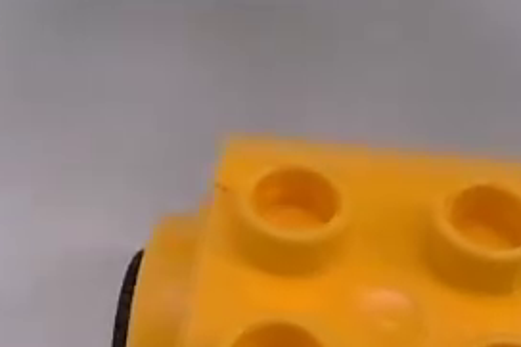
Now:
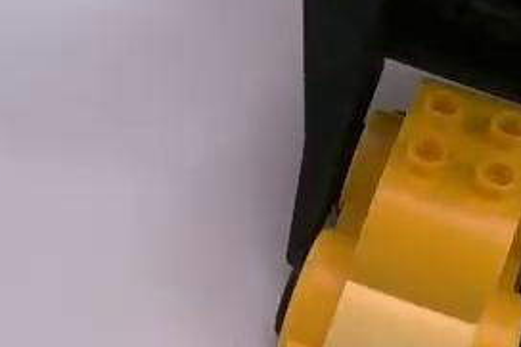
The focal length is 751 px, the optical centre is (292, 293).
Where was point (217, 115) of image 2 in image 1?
out of view
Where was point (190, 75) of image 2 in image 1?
out of view
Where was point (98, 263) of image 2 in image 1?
out of view
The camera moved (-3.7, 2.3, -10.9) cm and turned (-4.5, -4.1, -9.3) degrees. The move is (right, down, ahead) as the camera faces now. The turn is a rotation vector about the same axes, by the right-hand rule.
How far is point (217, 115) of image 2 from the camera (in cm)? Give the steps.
In image 1: out of view, so can't triangulate
Estimated depth ≈ 25.0 cm
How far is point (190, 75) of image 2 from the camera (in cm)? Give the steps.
In image 1: out of view, so can't triangulate
Estimated depth ≈ 25.9 cm
